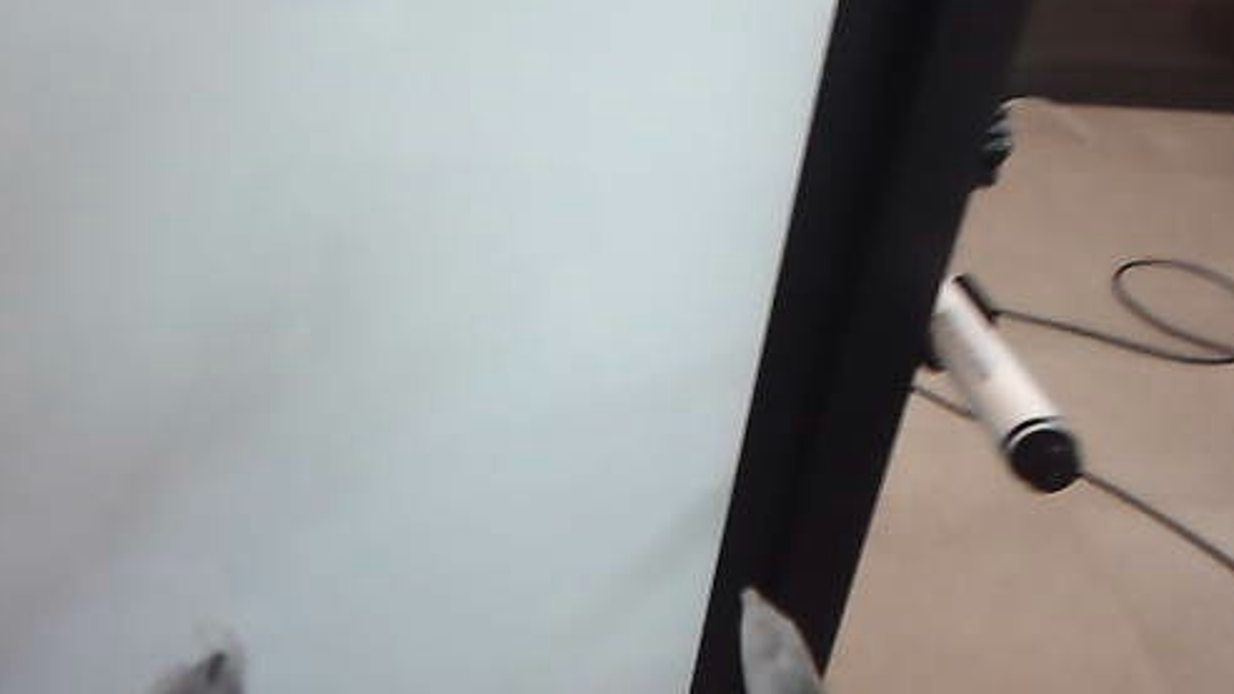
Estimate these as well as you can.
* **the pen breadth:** 16 millimetres
